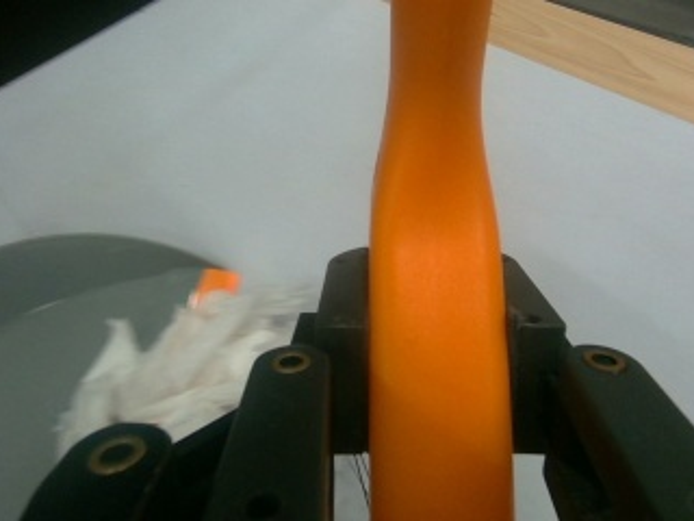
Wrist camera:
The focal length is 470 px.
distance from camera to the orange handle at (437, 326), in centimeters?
7.6cm.

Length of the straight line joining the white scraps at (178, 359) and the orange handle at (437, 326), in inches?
7.0in.

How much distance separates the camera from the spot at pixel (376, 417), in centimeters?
7.5cm.

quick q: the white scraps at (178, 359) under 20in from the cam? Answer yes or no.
Yes.

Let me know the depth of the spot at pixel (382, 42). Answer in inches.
13.1in.

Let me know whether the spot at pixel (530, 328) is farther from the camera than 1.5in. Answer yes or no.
Yes.

